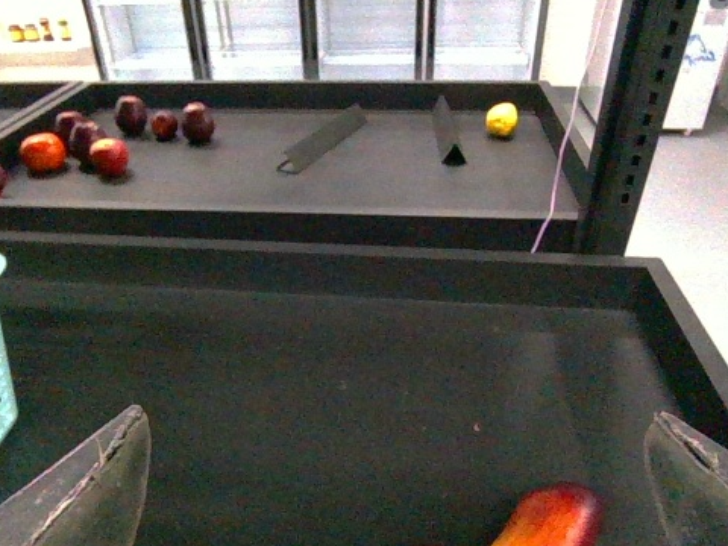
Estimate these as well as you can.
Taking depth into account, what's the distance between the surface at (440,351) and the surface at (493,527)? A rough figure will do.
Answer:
254mm
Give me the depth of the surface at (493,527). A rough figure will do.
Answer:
525mm
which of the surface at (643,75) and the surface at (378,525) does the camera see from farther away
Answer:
the surface at (643,75)
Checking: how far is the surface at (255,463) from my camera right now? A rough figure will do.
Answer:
590mm
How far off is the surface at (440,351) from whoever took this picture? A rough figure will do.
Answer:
743mm
